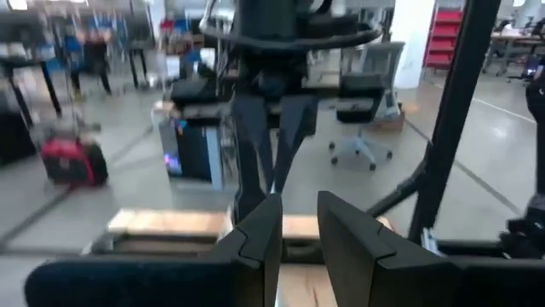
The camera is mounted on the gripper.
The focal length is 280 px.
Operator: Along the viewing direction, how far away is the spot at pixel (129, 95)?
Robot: ~203.8 in
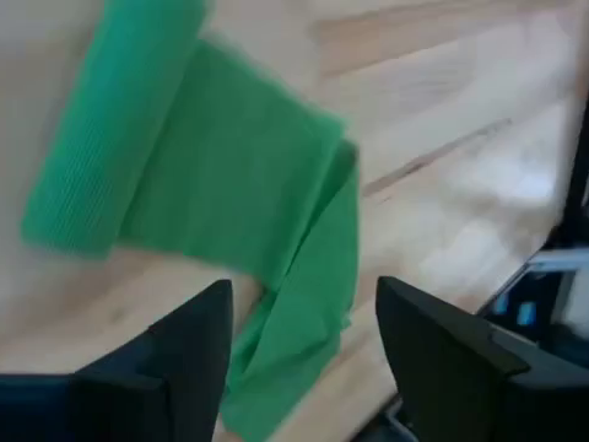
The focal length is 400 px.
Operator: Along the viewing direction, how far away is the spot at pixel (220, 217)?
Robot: ~7.9 in
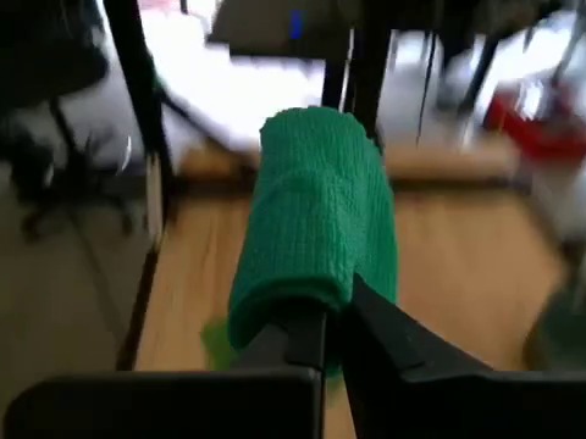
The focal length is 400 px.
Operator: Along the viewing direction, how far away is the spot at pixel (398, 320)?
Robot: ~2.9 in
